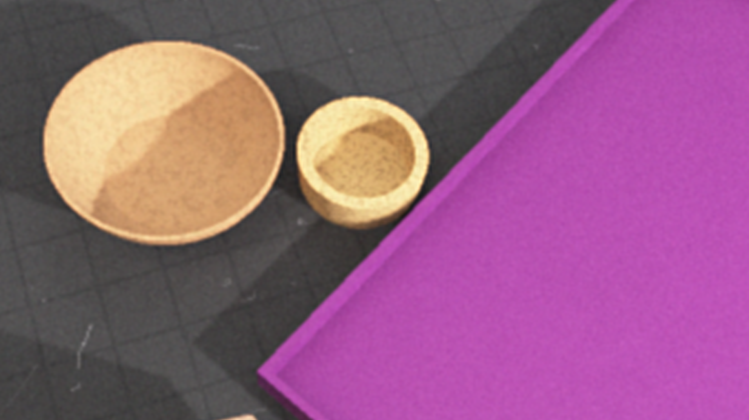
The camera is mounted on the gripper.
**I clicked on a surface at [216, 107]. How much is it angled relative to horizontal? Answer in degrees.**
46

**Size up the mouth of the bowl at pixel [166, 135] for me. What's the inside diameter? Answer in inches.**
3.5

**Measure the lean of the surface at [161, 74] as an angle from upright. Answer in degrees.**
34

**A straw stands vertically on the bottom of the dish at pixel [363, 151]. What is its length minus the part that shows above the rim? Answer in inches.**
0.7

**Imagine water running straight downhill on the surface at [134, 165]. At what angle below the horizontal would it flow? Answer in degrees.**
0

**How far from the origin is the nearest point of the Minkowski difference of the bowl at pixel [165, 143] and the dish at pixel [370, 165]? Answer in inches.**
0.3

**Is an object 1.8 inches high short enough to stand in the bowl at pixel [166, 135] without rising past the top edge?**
no

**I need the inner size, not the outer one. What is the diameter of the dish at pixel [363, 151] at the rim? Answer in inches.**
1.7

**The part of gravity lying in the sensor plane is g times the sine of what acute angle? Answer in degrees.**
29

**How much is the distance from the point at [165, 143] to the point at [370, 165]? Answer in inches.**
3.4

